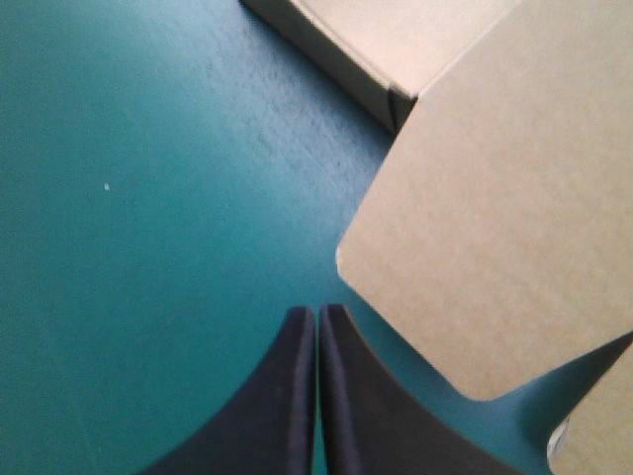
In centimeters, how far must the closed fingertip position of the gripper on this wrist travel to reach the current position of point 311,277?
22.1

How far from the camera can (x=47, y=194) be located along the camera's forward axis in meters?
0.38

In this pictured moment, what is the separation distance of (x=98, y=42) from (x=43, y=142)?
0.09 metres

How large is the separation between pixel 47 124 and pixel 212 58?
0.14 m

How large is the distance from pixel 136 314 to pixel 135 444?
0.09 metres

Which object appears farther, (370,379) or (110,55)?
(110,55)

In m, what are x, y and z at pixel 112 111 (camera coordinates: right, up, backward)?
(-0.153, 0.079, -0.378)

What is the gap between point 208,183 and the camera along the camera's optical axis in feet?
1.18

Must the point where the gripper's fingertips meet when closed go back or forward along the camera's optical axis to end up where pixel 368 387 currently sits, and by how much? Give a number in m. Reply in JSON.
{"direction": "back", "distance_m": 0.040}

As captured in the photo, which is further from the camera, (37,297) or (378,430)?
(37,297)

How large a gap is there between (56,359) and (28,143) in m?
0.17

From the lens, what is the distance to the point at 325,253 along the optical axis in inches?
13.42

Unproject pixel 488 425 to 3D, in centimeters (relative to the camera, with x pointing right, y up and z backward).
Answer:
(11.1, -13.3, -31.1)

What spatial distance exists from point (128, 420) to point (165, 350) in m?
0.06

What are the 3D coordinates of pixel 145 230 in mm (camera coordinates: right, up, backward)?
(-124, -12, -365)

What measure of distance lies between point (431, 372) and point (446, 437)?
0.27 meters

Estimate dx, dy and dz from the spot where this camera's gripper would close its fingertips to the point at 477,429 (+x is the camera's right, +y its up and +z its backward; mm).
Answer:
(102, -105, -192)

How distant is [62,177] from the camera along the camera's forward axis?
37.8 cm

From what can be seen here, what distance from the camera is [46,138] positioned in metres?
0.38

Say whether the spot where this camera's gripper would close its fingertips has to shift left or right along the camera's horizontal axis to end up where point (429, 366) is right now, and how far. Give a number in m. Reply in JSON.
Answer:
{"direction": "right", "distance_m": 0.075}

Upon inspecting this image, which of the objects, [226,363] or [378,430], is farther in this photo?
[226,363]

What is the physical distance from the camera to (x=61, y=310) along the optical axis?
1.209 feet

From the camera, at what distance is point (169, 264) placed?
0.36 metres

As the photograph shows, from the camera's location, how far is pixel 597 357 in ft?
1.00

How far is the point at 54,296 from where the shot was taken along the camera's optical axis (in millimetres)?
371
